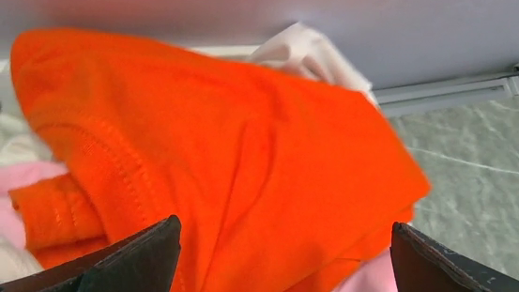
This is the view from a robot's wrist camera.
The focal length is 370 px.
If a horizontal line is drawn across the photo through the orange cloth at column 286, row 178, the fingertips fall below it.
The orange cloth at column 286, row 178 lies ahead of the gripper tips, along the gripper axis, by 63 mm.
